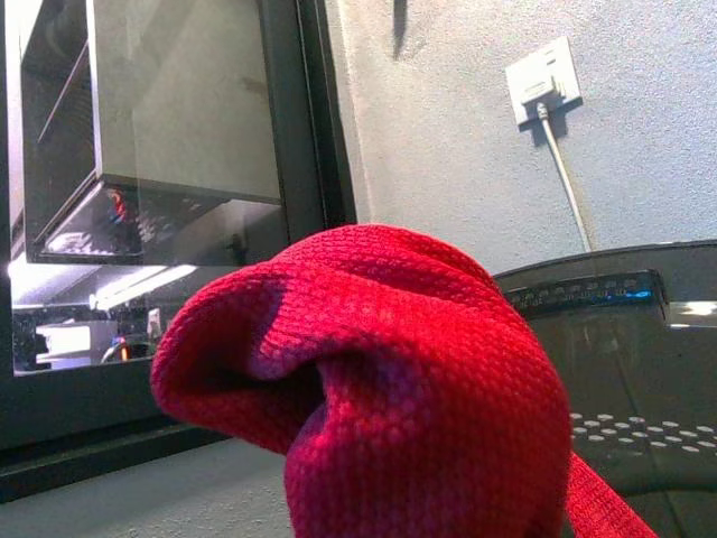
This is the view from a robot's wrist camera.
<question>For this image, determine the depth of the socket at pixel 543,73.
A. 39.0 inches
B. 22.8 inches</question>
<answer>B. 22.8 inches</answer>
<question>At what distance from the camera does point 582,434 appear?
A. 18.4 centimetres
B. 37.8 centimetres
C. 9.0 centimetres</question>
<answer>B. 37.8 centimetres</answer>
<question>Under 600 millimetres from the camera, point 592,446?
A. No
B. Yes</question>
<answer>B. Yes</answer>
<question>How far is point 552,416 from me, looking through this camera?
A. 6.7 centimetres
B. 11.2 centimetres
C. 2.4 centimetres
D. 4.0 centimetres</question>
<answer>A. 6.7 centimetres</answer>
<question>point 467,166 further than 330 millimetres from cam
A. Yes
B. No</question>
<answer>A. Yes</answer>
